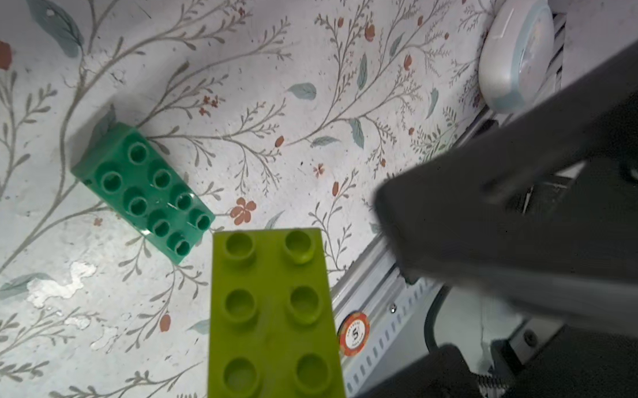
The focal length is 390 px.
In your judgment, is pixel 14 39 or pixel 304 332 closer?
pixel 304 332

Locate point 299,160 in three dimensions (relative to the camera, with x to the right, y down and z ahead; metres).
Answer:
(-0.015, -0.024, 0.264)

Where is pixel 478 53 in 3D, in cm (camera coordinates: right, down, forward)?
(15.9, -13.7, 41.3)

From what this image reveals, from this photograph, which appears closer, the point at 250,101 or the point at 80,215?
the point at 80,215

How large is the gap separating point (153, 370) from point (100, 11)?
0.587 ft

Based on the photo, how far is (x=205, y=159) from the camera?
212mm

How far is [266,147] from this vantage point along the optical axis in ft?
0.793

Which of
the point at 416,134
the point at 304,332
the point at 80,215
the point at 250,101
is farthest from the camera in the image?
the point at 416,134

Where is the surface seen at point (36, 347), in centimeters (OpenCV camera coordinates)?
(-13.4, 6.6, 17.0)

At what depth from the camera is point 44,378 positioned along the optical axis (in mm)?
175

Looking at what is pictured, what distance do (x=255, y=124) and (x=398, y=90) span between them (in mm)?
151

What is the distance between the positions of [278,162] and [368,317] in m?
0.191

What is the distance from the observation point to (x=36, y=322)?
168 millimetres

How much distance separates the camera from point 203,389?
0.247 metres

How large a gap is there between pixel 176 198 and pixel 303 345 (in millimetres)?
114

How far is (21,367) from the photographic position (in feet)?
0.547

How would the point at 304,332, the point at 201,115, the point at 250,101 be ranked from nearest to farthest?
the point at 304,332 < the point at 201,115 < the point at 250,101

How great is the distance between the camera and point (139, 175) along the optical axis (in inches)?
6.74

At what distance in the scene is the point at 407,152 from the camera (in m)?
0.367

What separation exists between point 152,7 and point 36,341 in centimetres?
15.6

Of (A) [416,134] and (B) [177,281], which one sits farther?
(A) [416,134]

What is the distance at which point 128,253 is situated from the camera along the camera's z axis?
19.2cm

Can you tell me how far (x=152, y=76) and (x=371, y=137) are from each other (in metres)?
0.182
